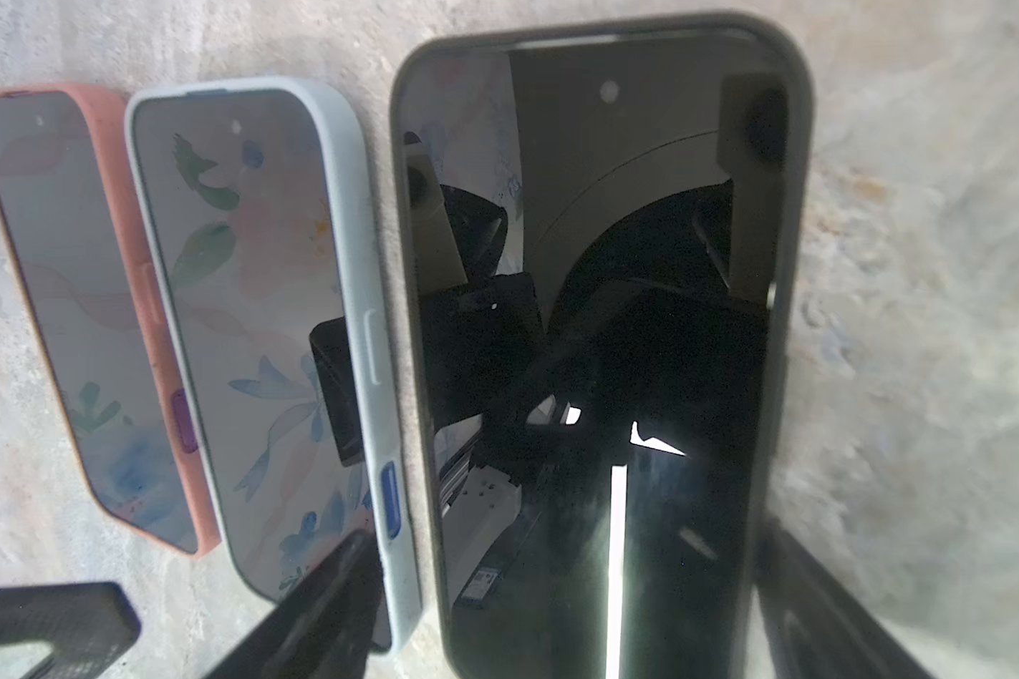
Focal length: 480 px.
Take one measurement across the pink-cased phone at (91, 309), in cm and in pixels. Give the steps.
Actual size: about 14.9 cm
Opposite edges: (42, 85), (140, 533)
Apparent size = sqrt((140 - 42)^2 + (533 - 85)^2) = 459 px
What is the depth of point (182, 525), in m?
0.168
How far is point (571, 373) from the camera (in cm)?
10.0
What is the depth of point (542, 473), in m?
0.108
